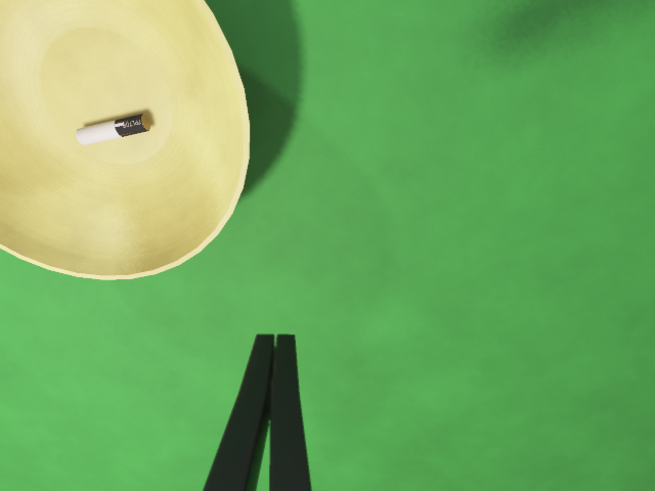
Measured in 3D, the distance from the bowl near 129,178 to the point at 128,30 is 4 in.
The battery near 113,129 sits 10 in from the camera.
The bowl near 129,178 sits 11 in from the camera.
From where the picture was taken, the point at 193,150 is about 10 in away.
The depth of the point at 5,419 is 16 in.
